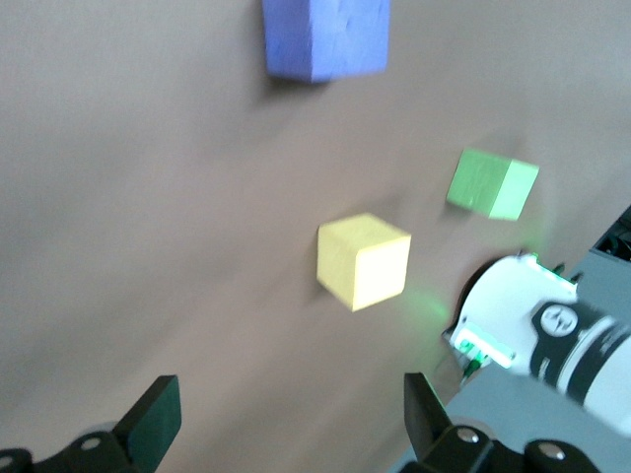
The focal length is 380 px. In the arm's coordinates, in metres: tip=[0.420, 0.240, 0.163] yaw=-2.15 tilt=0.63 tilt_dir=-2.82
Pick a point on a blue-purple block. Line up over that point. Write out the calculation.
Blue-purple block: pixel (318, 39)
Going straight down, the gripper lands at: (192, 227)
Error right in the image ≈ 0.082 m
Error up in the image ≈ 0.127 m
Image right, in the arm's axes = (cos(yaw), sin(yaw)) = (cos(-2.15), sin(-2.15)) = (-0.547, -0.837)
Image up, in the arm's axes = (-sin(yaw), cos(yaw)) = (0.837, -0.547)
Move = error right * image right + error up * image up = 0.082 * (-0.547, -0.837) + 0.127 * (0.837, -0.547) = (0.061, -0.138) m
Goal = tip + move = (0.420, 0.240) + (0.061, -0.138) = (0.481, 0.102) m
Distance to move = sqrt(0.061^2 + (-0.138)^2) = 0.151 m
Lined up already (within 0.02 m)? 0.151 >= 0.02, so no
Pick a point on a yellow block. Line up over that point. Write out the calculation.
Yellow block: pixel (362, 250)
Going straight down, the gripper lands at: (192, 227)
Error right in the image ≈ 0.122 m
Error up in the image ≈ -0.029 m
Image right, in the arm's axes = (cos(yaw), sin(yaw)) = (cos(-2.15), sin(-2.15)) = (-0.547, -0.837)
Image up, in the arm's axes = (-sin(yaw), cos(yaw)) = (0.837, -0.547)
Move = error right * image right + error up * image up = 0.122 * (-0.547, -0.837) + (-0.029) * (0.837, -0.547) = (-0.091, -0.086) m
Goal = tip + move = (0.420, 0.240) + (-0.091, -0.086) = (0.329, 0.154) m
Distance to move = sqrt((-0.091)^2 + (-0.086)^2) = 0.125 m
Lined up already (within 0.02 m)? 0.125 >= 0.02, so no
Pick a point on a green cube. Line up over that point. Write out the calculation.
Green cube: pixel (491, 184)
Going straight down, the gripper lands at: (192, 227)
Error right in the image ≈ 0.300 m
Error up in the image ≈ -0.009 m (as if seen from straight overhead; perspective puts the point's pixel above the landing spot)
Image right, in the arm's axes = (cos(yaw), sin(yaw)) = (cos(-2.15), sin(-2.15)) = (-0.547, -0.837)
Image up, in the arm's axes = (-sin(yaw), cos(yaw)) = (0.837, -0.547)
Move = error right * image right + error up * image up = 0.300 * (-0.547, -0.837) + (-0.009) * (0.837, -0.547) = (-0.172, -0.246) m
Goal = tip + move = (0.420, 0.240) + (-0.172, -0.246) = (0.248, -0.006) m
Distance to move = sqrt((-0.172)^2 + (-0.246)^2) = 0.300 m
Lined up already (within 0.02 m)? 0.300 >= 0.02, so no
